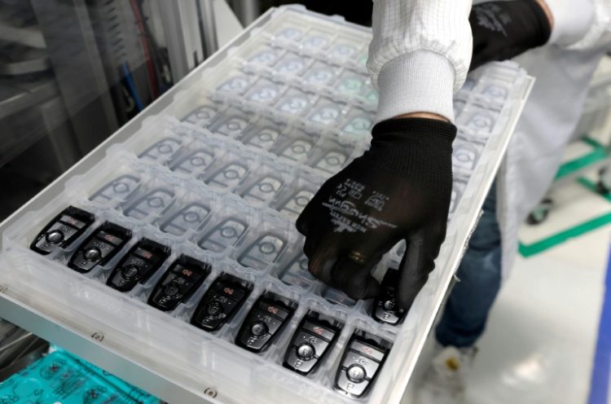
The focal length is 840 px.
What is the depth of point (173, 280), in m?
0.737
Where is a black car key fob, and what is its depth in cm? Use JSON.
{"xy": [360, 363], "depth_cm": 69.3}
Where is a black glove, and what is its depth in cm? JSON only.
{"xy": [383, 209], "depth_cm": 69.4}
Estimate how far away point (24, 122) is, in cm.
89.0
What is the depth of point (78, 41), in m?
0.924
